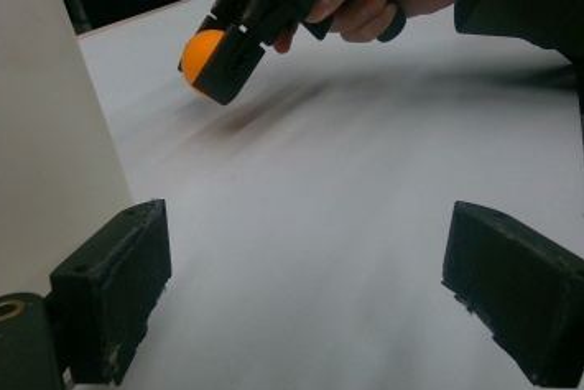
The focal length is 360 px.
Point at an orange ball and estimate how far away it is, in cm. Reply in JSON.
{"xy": [203, 45], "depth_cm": 20.8}
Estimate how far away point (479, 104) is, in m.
0.27
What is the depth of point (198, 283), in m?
0.16
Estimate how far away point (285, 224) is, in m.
0.18
